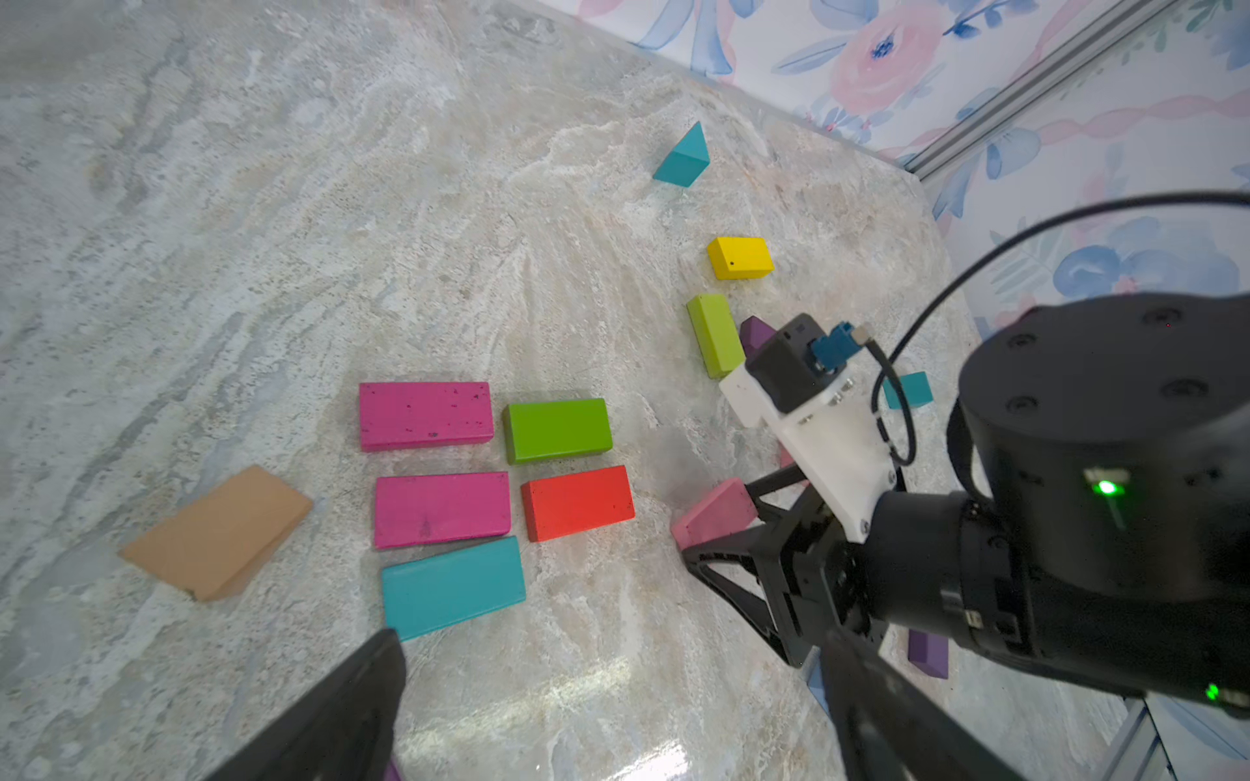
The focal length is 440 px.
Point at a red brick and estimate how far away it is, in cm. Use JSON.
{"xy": [577, 501], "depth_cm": 23.8}
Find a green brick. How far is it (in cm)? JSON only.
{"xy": [556, 428], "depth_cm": 24.5}
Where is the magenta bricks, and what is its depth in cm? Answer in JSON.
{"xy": [424, 415], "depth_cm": 21.2}
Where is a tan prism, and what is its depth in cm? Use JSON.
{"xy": [216, 534], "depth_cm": 15.6}
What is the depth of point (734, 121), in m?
0.457
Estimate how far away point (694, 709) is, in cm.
25.3
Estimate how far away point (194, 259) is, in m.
0.198
